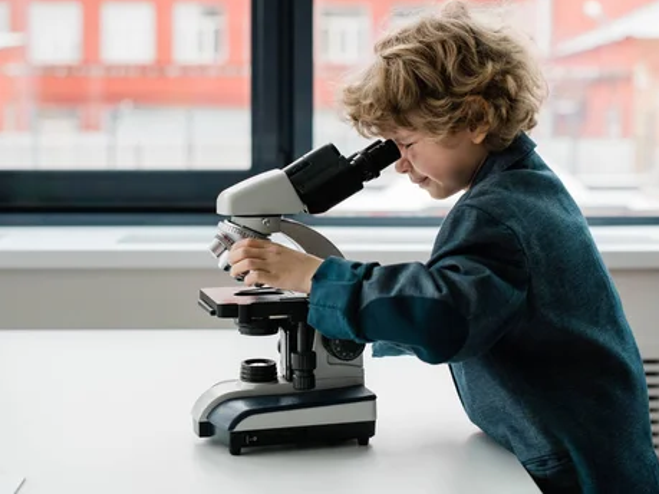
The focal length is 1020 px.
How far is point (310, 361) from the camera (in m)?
1.158
